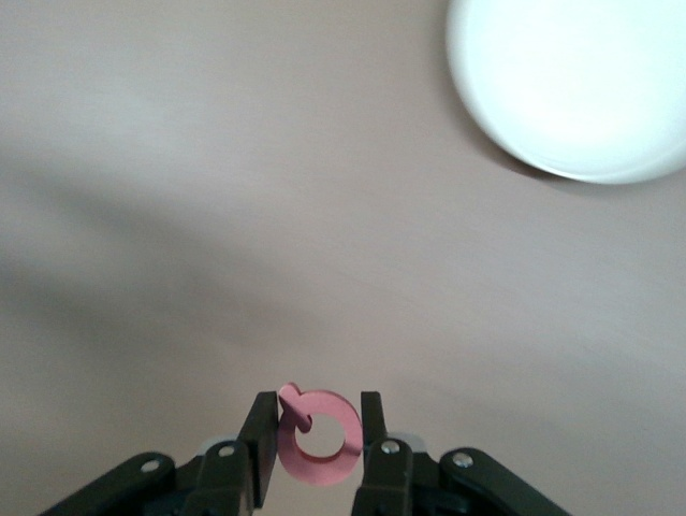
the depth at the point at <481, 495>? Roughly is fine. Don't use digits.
Nine centimetres.

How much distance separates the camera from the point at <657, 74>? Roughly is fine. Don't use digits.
Thirty centimetres.

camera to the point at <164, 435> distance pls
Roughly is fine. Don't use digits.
Thirty-three centimetres.

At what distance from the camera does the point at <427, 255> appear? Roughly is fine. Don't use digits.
Thirty-two centimetres.

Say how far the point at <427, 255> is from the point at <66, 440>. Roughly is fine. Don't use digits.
Thirty-three centimetres.

